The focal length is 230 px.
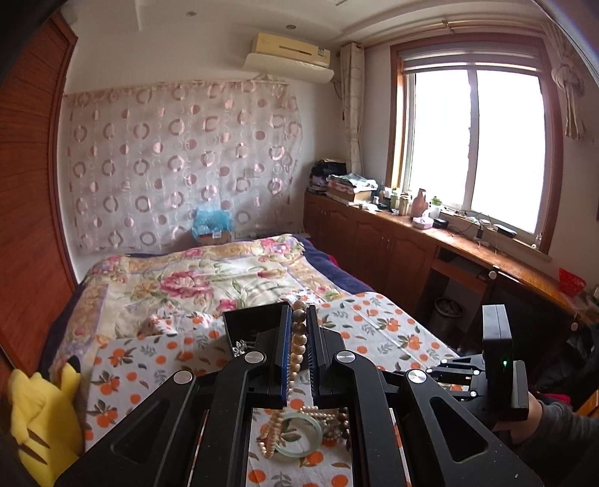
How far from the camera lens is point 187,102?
4.799ft

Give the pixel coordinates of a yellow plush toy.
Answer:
(34, 405)

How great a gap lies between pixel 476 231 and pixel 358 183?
100.1 centimetres

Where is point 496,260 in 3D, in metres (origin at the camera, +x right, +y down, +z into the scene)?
(1.101, 0.029, 0.936)

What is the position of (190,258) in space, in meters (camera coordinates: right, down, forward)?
(-0.651, 0.020, 1.278)

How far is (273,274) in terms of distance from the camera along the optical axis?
47.67 inches

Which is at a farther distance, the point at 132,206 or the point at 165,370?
the point at 132,206

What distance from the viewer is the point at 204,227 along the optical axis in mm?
1919

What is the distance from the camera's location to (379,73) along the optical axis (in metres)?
1.628

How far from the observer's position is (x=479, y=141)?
114.5 cm

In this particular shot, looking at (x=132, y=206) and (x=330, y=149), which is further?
(x=330, y=149)

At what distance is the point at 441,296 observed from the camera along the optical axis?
151.3cm

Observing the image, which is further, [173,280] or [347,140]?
[347,140]

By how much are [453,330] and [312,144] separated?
7.030 feet

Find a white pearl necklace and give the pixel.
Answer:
(298, 343)

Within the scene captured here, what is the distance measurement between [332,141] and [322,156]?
0.693ft

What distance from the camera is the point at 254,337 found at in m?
0.406

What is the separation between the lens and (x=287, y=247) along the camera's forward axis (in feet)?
4.984

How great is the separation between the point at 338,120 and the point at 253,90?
3.261 feet
